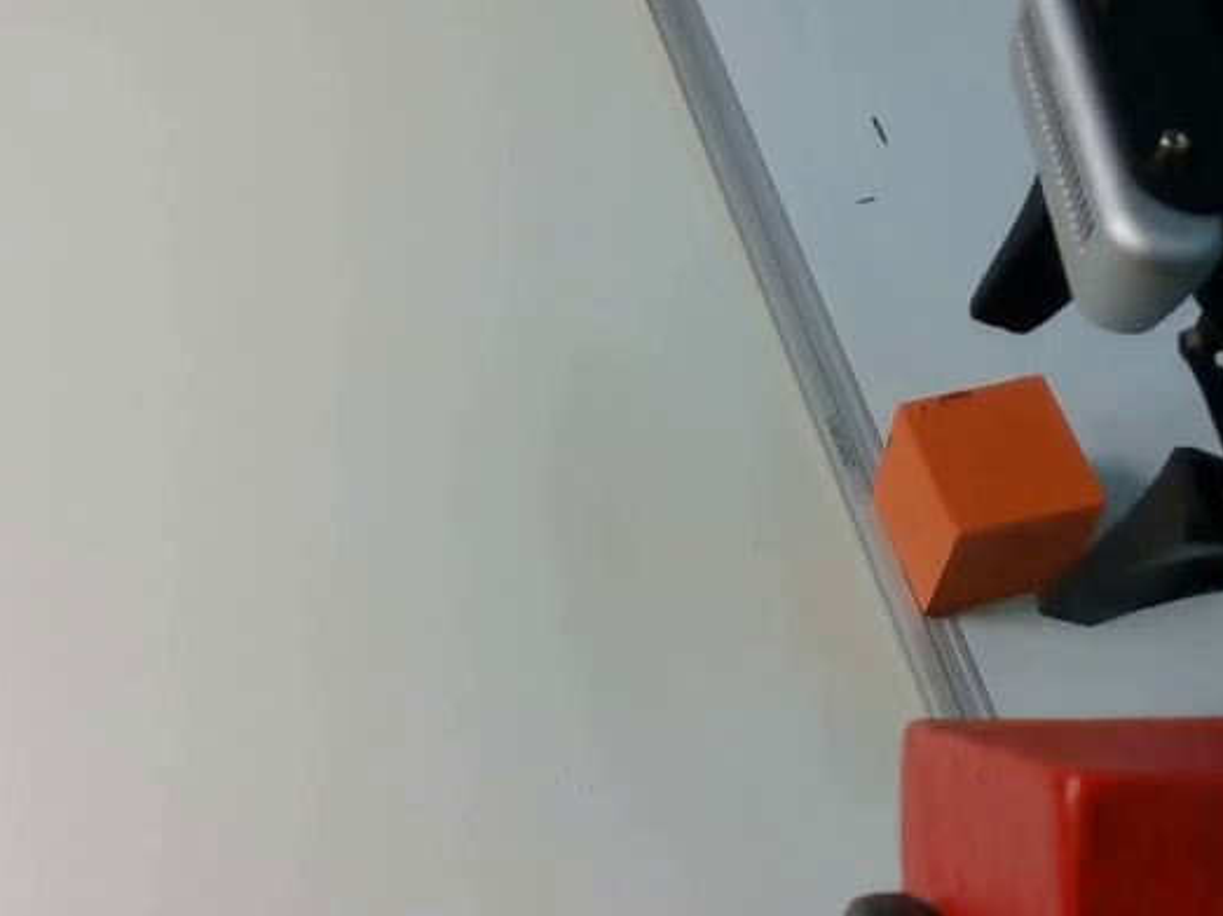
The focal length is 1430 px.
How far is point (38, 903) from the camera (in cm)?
39.9
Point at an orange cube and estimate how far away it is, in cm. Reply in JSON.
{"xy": [989, 495], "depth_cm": 42.1}
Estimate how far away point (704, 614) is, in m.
0.459
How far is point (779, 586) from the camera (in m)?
0.465
